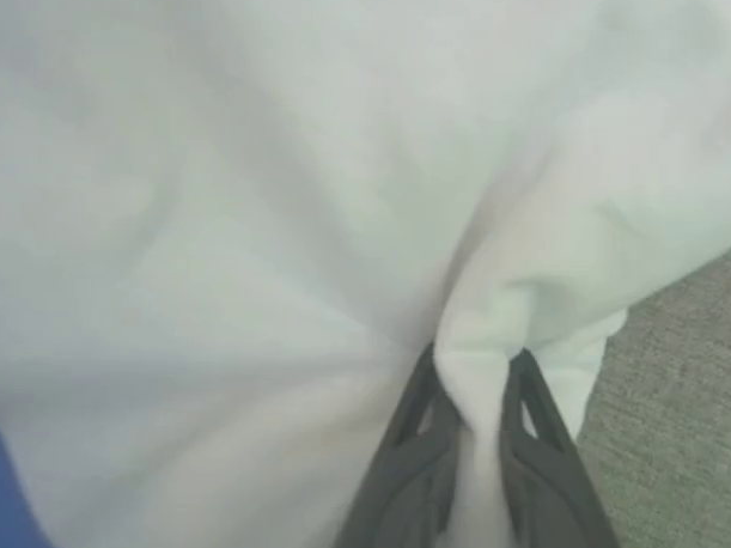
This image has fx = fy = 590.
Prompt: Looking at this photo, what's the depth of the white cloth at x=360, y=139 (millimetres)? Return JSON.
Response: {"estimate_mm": 109}

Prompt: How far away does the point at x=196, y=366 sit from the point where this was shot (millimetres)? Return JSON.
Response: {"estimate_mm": 106}

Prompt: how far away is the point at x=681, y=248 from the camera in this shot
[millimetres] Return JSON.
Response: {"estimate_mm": 97}

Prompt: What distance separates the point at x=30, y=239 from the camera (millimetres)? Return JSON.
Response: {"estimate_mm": 113}

